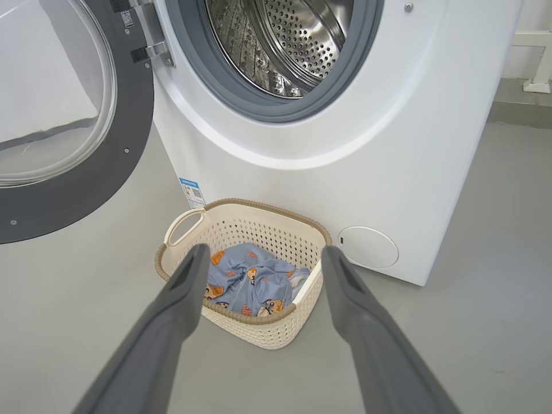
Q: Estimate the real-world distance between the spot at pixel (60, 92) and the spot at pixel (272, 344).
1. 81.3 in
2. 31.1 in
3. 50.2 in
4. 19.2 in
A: 4
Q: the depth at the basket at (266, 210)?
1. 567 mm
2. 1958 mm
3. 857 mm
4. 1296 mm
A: 1
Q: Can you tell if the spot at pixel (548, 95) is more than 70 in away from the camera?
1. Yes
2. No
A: 2
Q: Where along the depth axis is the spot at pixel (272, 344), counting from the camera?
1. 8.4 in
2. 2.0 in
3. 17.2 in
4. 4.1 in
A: 3
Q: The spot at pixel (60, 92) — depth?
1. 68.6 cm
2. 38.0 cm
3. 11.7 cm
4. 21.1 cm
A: 2
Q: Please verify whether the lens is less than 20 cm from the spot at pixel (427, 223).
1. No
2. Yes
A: 1
